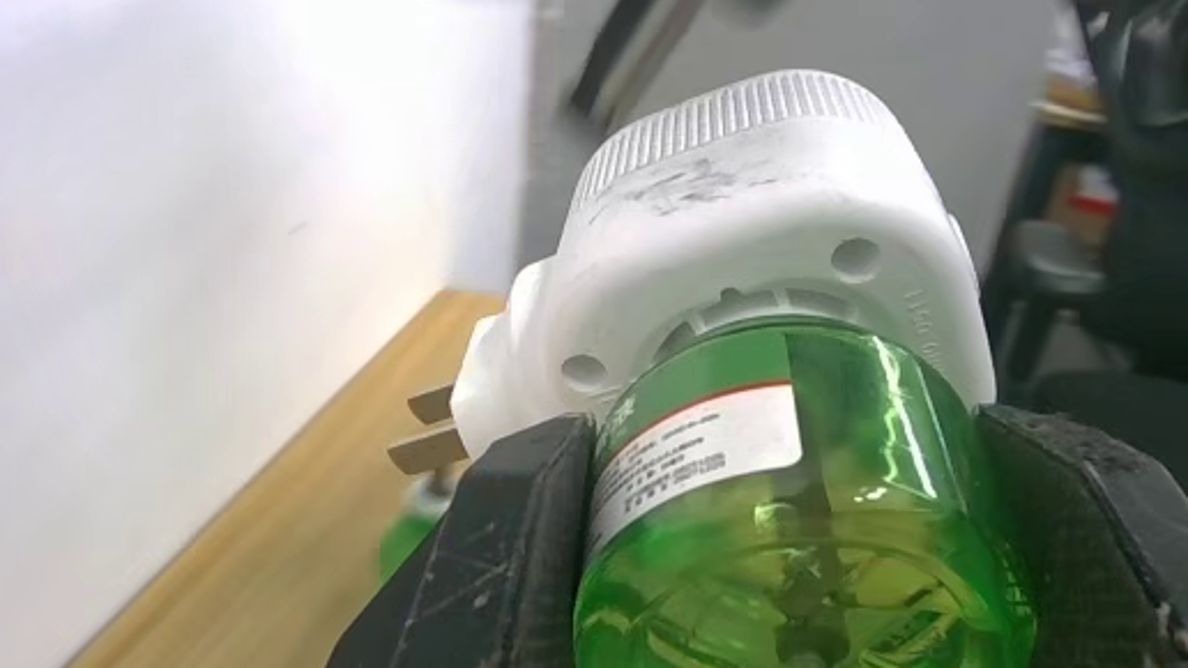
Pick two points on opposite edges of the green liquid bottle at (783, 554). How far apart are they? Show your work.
Real span ≈ 3.8 cm
Edge pixels: (576, 621), (991, 489)
Span in the image = √((991 − 576)² + (621 − 489)²) = 435 px
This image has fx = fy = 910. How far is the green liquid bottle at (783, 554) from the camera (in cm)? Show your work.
Distance from the camera = focal length × real span / span in the image = 910 × 3.8 / 435 = 7.9 cm
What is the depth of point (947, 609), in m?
0.077
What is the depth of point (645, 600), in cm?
7.7
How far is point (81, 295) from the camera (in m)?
0.281
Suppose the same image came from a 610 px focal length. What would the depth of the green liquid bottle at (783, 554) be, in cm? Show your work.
Distance from the camera = focal length × real span / span in the image = 610 × 3.8 / 435 = 5.3 cm
